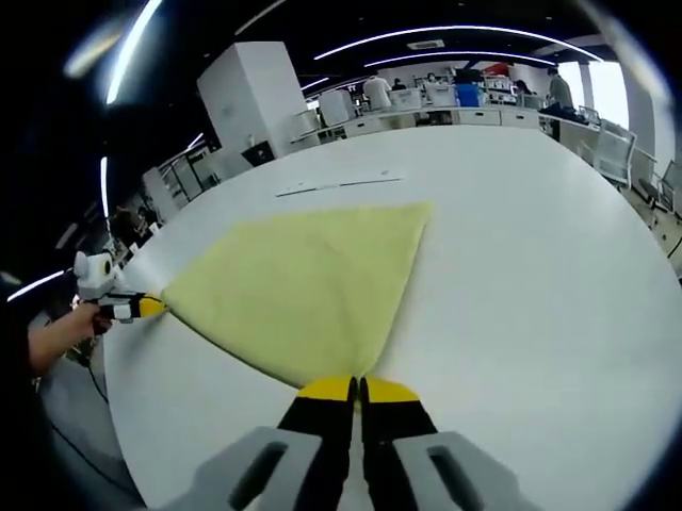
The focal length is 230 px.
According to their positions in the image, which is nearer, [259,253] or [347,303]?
[347,303]

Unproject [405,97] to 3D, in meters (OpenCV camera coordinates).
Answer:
(0.495, -1.671, 1.607)

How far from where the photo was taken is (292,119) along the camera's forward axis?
2.175m

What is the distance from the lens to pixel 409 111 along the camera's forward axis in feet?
5.441

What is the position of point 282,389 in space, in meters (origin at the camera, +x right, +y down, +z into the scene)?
(-0.048, 0.079, 0.134)

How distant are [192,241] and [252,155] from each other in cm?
234.4

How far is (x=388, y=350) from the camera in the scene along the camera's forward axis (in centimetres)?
13.6

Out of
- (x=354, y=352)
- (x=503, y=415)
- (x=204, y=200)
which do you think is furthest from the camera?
(x=204, y=200)

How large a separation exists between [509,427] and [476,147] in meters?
0.539

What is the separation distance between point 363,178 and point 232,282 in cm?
29.3

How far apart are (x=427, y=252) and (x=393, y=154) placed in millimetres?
388

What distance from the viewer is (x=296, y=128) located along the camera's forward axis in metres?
2.239

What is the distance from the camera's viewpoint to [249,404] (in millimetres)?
129

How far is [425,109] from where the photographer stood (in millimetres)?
1591

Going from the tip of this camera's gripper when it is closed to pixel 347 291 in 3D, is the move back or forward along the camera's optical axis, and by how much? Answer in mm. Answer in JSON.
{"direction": "forward", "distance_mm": 47}

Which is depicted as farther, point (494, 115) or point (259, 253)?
point (494, 115)

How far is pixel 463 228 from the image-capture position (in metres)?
0.205

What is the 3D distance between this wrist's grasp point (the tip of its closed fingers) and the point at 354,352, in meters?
0.014

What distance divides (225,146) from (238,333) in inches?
140.04

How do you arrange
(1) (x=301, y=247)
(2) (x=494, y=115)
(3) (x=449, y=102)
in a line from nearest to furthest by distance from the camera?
(1) (x=301, y=247)
(2) (x=494, y=115)
(3) (x=449, y=102)

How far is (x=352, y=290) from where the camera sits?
0.175m

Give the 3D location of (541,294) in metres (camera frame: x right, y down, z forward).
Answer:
(0.140, 0.016, 0.123)

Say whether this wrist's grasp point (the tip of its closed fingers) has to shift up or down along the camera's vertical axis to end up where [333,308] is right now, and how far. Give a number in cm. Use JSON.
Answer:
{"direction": "up", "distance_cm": 2.9}

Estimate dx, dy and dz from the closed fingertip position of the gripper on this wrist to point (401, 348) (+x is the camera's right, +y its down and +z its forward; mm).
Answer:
(19, -7, 7)

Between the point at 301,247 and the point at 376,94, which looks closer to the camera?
the point at 301,247

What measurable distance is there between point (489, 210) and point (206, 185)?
6.874 metres

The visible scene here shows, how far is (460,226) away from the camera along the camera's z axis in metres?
0.209
